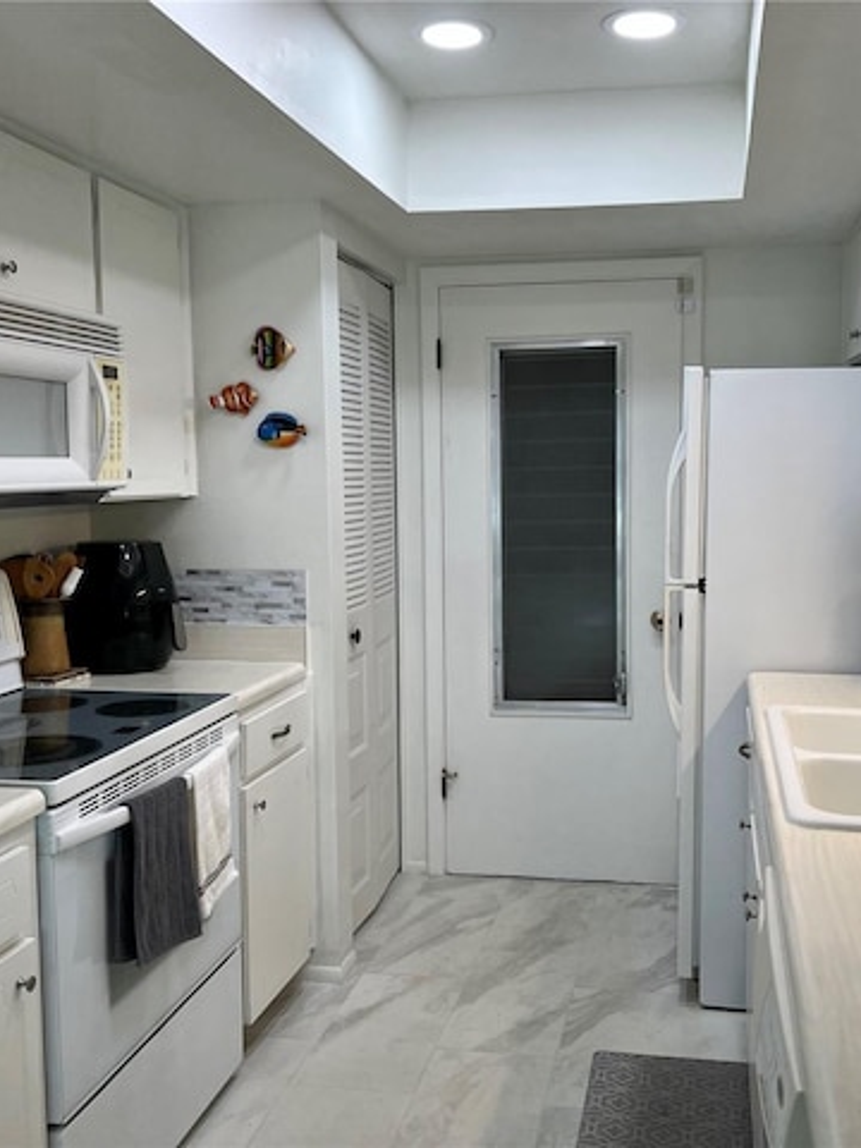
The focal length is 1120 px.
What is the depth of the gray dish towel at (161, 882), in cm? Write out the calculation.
Edge pixels: (145, 791), (158, 959)
Actual size: about 31.9 cm
Apparent size = sqrt((158 - 145)^2 + (959 - 791)^2) = 169 px
Distance from the camera = focal length * actual size / apparent size = 1120 * 31.9 / 169 = 211.4 cm
